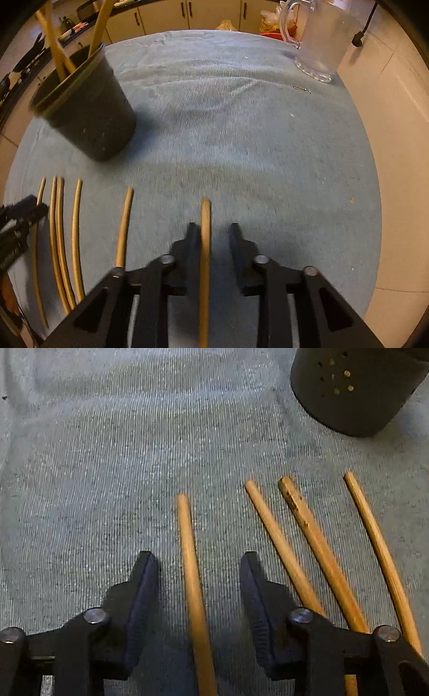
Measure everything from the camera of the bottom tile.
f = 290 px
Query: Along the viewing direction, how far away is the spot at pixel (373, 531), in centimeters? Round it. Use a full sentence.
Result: Along the camera's viewing axis, the spot at pixel (373, 531) is 13 centimeters out.
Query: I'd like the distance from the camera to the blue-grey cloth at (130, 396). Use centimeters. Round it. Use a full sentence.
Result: The blue-grey cloth at (130, 396) has a depth from the camera of 15 centimeters.
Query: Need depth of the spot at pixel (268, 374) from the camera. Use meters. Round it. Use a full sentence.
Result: The spot at pixel (268, 374) appears at a camera distance of 0.16 meters.
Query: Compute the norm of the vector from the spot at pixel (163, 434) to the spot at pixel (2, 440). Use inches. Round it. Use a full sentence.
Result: Measured point to point, the spot at pixel (163, 434) and the spot at pixel (2, 440) are 4 inches apart.
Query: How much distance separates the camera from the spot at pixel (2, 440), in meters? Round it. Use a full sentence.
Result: Relative to the camera, the spot at pixel (2, 440) sits at a depth of 0.14 meters.
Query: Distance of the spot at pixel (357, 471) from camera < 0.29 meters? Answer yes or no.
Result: Yes.
